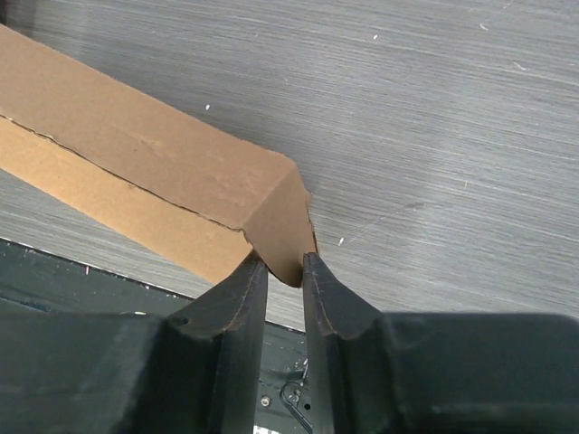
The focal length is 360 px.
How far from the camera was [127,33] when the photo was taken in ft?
1.17

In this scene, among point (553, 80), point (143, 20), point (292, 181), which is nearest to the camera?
point (292, 181)

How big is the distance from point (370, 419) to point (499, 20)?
15.10 inches

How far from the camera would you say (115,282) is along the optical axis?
36.9 centimetres

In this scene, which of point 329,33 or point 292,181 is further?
point 329,33

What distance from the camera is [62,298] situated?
37.6cm

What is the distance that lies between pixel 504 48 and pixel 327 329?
1.157 ft

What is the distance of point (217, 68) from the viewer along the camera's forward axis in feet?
1.14

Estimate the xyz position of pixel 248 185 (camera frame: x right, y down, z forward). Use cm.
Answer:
(-1.5, -1.1, 12.8)

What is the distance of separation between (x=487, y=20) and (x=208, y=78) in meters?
0.26

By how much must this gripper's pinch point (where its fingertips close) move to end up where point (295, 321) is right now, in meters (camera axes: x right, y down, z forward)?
(0.007, 0.085, 0.200)

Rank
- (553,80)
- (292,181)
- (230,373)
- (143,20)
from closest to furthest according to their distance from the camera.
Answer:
1. (230,373)
2. (292,181)
3. (553,80)
4. (143,20)

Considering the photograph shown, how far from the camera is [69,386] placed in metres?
0.03

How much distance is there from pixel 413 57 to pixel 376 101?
0.170ft

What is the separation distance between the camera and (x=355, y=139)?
1.097 feet

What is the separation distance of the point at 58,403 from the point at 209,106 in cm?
34.9

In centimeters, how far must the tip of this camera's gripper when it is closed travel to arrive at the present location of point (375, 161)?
21.3

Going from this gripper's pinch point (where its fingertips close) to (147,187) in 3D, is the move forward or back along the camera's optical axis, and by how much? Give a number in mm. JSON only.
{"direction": "back", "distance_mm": 20}

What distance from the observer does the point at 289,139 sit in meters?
0.34

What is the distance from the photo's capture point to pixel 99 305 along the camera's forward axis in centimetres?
37.2

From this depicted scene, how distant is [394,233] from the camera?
334mm

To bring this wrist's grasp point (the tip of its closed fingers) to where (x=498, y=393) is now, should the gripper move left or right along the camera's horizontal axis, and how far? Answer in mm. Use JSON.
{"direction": "right", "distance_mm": 21}

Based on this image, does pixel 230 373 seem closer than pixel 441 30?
Yes

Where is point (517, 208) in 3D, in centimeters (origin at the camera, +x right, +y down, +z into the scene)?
(20.6, -0.8, 32.0)

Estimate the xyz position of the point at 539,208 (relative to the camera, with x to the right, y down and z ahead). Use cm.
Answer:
(22.5, -0.8, 31.8)

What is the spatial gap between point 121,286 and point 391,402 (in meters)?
0.39

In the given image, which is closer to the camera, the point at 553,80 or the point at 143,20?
the point at 553,80
